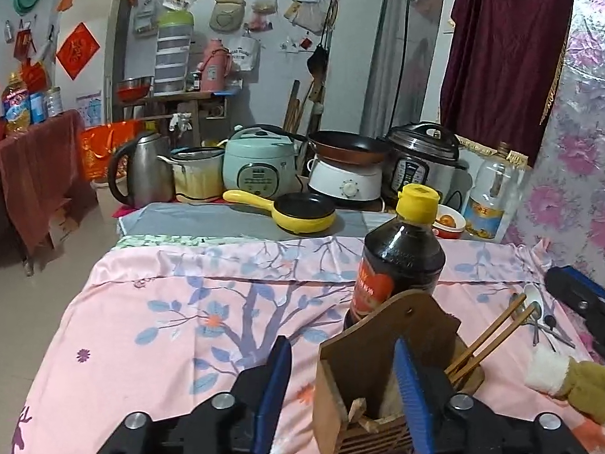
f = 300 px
### If the camera were focused on the yellow cap @ (x=417, y=202), would switching to the rice cooker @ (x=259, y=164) mean focusing farther away?
Yes

### Which direction, right or left, is a sideways-moving arm going if it passes over the rice cooker before the yellow cap @ (x=417, y=202)?
Right

### If a portrait-mode effect kept the foreground crisp and blurred the background, which of the yellow cap @ (x=417, y=202) or the rice cooker would end up sharper?
The yellow cap

### In image terms, which way, right or left, should the gripper shift to go from the rice cooker over to the yellow cap @ (x=417, y=202)?
Right

